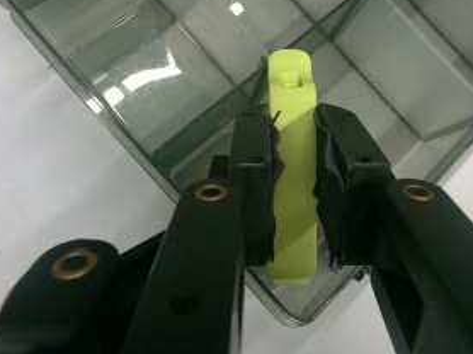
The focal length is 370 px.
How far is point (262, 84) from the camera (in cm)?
12.6
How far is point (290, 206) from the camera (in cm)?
9.0
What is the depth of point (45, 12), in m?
0.129
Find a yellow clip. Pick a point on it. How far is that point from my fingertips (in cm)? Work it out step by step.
Where the fingertips would meet: at (300, 158), depth: about 11.2 cm
Yellow clip: at (293, 91), depth: about 9.3 cm
Forward = object depth - fingertip depth = 9.3 - 11.2 = -1.9 cm
Right of the fingertips: about -0.3 cm
Down from the fingertips: about -1.7 cm
Total distance = sqrt(forward^2 + right^2 + down^2) = sqrt((-1.9)^2 + (-0.3)^2 + (-1.7)^2) = 2.6 cm
